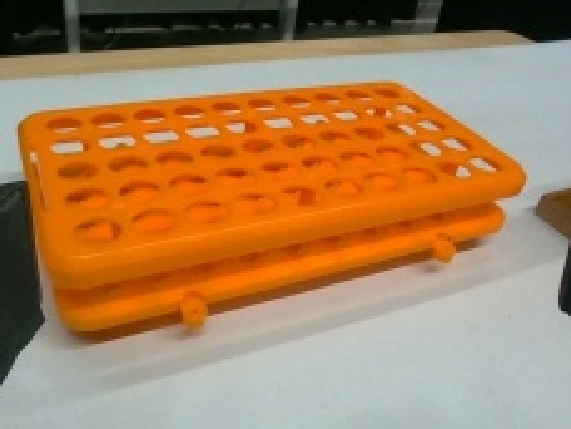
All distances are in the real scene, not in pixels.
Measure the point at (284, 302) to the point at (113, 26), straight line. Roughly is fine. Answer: It comes to 2.13m.
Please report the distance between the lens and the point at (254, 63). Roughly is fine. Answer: The point at (254, 63) sits about 0.49m away.
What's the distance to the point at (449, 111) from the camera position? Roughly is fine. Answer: That's 0.47m.
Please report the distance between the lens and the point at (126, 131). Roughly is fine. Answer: Maybe 0.27m.
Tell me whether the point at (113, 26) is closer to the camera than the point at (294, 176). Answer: nope
